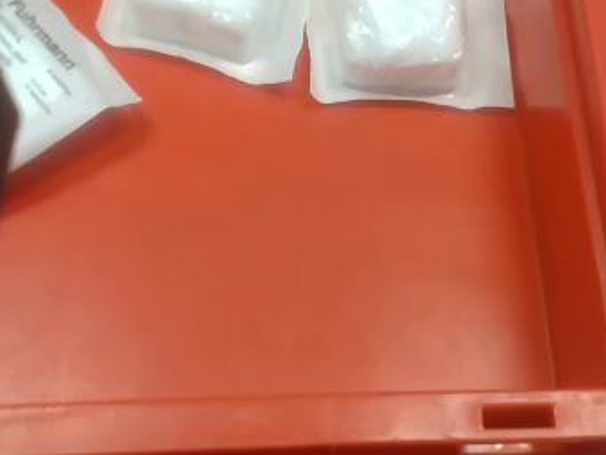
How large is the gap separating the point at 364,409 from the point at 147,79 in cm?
19.7

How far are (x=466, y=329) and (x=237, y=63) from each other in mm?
143

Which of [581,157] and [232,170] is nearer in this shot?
[581,157]

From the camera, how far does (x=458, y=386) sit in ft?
1.284

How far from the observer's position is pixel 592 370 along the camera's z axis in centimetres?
35.1

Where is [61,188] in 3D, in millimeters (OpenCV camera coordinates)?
(-90, -14, 422)

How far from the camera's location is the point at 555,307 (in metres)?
0.393

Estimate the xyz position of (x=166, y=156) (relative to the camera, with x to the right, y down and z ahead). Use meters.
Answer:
(-0.053, -0.028, 0.431)

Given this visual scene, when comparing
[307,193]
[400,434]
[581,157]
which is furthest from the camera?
[307,193]

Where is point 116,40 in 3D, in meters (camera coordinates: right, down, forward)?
(-0.074, -0.075, 0.452)

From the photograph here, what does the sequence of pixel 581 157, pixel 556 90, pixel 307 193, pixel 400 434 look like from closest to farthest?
pixel 400 434 → pixel 581 157 → pixel 556 90 → pixel 307 193

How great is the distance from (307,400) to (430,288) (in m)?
0.118

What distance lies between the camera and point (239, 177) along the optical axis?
0.428 metres

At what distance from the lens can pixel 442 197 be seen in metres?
0.428

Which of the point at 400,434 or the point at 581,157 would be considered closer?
the point at 400,434

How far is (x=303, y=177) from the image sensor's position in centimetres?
42.9

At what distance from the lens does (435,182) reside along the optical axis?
43.1cm

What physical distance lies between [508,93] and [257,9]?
10.8 centimetres

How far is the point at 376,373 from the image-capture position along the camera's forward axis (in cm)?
39.3

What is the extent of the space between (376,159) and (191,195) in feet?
0.244

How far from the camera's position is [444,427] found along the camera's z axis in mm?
302

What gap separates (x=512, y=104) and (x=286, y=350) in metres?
0.143

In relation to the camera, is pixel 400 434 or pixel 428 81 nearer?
pixel 400 434
